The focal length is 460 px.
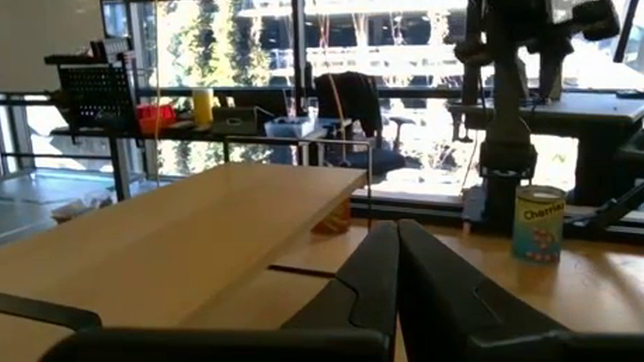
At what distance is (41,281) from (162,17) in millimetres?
3460

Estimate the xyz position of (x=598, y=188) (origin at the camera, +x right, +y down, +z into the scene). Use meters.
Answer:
(0.662, 0.019, 1.042)

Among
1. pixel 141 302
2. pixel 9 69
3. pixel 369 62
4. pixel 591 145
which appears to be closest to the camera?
pixel 141 302

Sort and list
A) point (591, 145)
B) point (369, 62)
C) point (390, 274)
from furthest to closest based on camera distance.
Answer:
point (369, 62) > point (591, 145) > point (390, 274)

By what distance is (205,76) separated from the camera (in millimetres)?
3377

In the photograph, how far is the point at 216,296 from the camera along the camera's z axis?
0.272 metres

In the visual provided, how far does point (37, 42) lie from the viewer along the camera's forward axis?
3.300m

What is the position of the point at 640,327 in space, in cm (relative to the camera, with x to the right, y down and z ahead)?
(34.1, 15.7, 46.7)

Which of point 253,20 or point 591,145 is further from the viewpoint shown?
point 253,20

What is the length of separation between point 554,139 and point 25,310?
1.146 meters

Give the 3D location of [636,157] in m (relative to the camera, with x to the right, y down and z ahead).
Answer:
(0.704, -0.051, 0.965)

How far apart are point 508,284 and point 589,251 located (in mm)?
180

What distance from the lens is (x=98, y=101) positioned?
7.055ft

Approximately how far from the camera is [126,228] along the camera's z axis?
37.9cm

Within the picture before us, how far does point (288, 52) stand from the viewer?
318.7cm

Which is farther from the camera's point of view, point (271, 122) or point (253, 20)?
point (253, 20)

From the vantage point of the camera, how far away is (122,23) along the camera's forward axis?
3.417 m

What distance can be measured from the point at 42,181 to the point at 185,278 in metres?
4.062

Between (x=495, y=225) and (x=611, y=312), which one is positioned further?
(x=495, y=225)

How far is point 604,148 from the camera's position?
3.372 ft

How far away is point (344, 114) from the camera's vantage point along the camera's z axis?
111.01 inches

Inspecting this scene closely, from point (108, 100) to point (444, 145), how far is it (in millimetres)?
2017

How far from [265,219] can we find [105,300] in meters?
0.153
